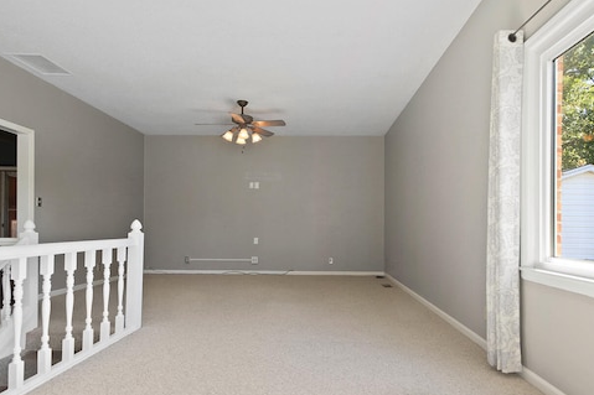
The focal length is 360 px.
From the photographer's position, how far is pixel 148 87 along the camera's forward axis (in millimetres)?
4931

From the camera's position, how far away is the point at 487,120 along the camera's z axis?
274cm

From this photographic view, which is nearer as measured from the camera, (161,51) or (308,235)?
(161,51)

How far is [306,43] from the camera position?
3.70 m

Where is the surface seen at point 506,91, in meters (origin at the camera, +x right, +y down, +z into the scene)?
(1.34, -0.67, 2.29)

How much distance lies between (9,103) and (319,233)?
4.99 m

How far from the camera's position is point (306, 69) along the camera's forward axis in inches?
169

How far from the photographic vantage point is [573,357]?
173 cm

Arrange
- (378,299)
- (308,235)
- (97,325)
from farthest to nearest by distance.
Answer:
(308,235), (378,299), (97,325)

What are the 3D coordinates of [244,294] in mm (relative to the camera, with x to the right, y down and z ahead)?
(-722, 1370, 4996)

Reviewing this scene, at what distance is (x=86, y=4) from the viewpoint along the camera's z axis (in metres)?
3.14

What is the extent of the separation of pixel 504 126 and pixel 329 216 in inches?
196

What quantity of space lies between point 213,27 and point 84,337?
111 inches

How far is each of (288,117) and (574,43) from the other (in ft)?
14.5

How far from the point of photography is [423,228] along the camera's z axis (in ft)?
14.4

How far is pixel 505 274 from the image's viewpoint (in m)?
2.16

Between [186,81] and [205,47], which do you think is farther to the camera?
[186,81]

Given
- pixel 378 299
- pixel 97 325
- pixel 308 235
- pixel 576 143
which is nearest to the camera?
pixel 576 143

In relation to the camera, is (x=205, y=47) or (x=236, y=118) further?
(x=236, y=118)

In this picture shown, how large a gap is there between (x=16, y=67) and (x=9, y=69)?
12 centimetres

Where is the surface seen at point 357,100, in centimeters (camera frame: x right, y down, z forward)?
(89, -138, 529)

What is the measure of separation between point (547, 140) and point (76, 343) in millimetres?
3951

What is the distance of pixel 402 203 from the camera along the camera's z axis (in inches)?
219
